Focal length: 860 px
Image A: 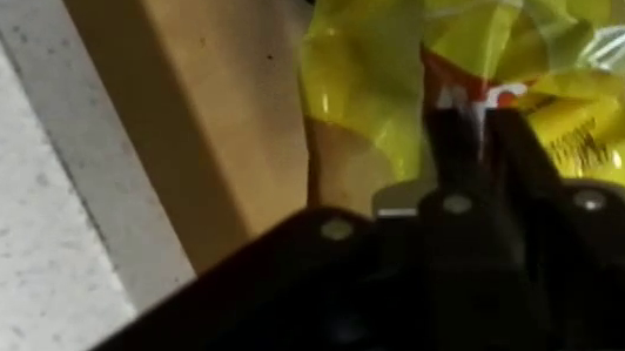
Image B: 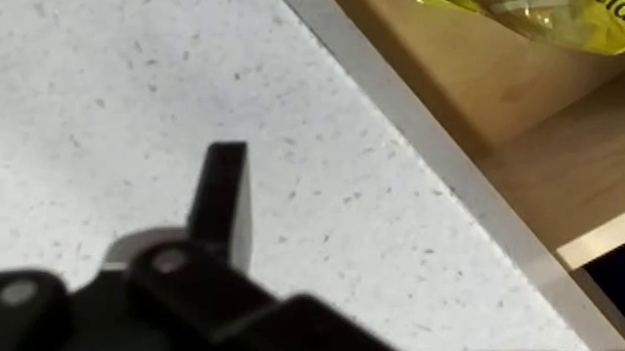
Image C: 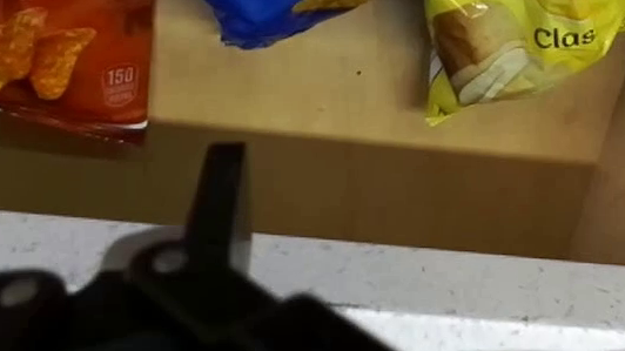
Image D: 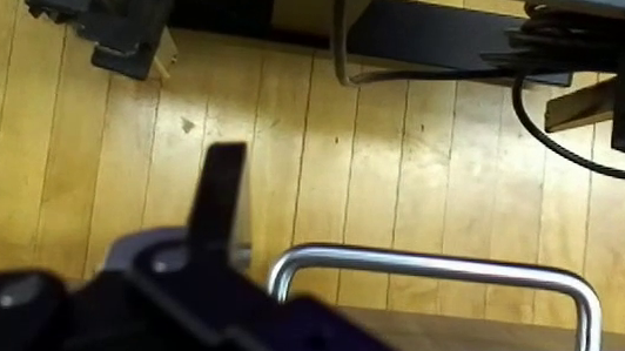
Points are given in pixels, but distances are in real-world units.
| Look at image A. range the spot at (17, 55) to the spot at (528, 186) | 10.3 cm |
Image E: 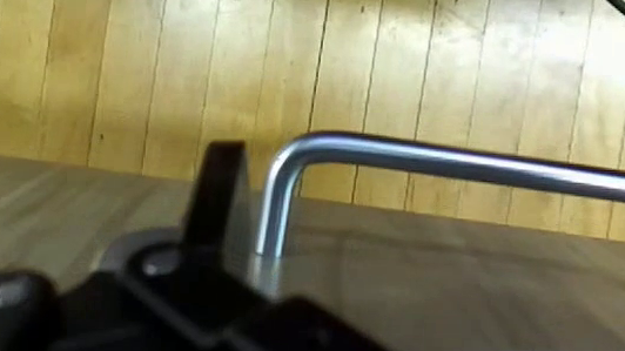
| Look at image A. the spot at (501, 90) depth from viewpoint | 16.0 cm |
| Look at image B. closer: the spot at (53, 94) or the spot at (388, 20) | the spot at (53, 94) |
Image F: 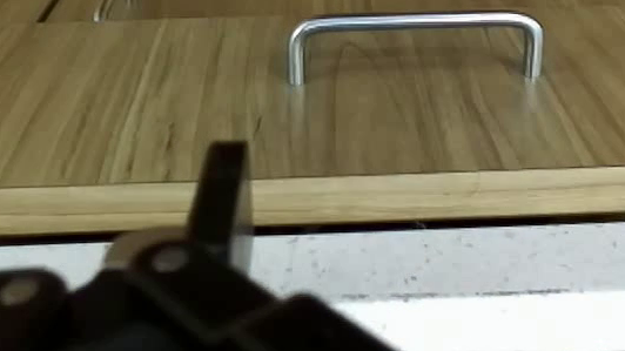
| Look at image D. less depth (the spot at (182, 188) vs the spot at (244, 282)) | the spot at (244, 282) |
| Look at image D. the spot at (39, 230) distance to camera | 94.4 cm |
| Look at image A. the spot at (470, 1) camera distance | 15.6 cm |
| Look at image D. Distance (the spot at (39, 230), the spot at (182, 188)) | 15.9 cm |
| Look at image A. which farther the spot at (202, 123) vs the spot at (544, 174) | the spot at (202, 123) |
